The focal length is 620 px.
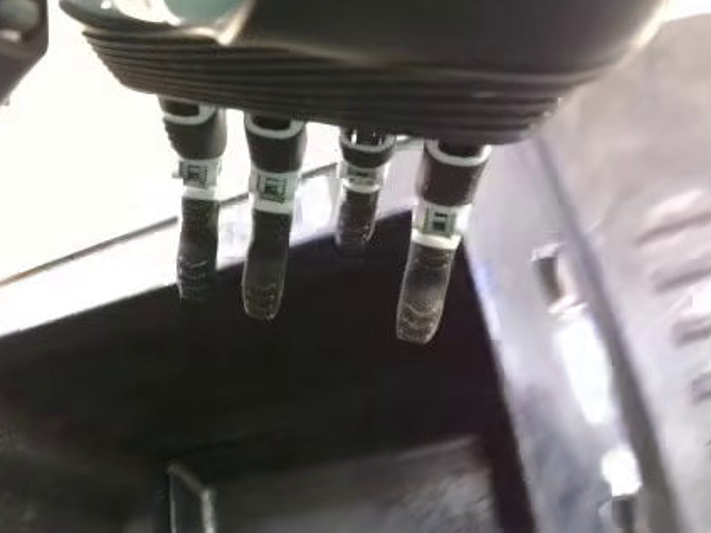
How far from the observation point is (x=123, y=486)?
16.07 inches

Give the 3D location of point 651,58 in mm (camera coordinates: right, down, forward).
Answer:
(111, -76, 205)

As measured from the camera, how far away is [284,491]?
1.604ft

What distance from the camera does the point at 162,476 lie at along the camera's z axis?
1.474 ft

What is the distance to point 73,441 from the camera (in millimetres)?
376

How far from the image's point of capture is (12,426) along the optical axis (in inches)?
13.24

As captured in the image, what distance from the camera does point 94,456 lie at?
1.281 feet

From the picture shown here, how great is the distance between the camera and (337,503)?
0.47 m

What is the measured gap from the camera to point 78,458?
37.8 centimetres

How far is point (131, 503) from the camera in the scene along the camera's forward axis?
0.41m
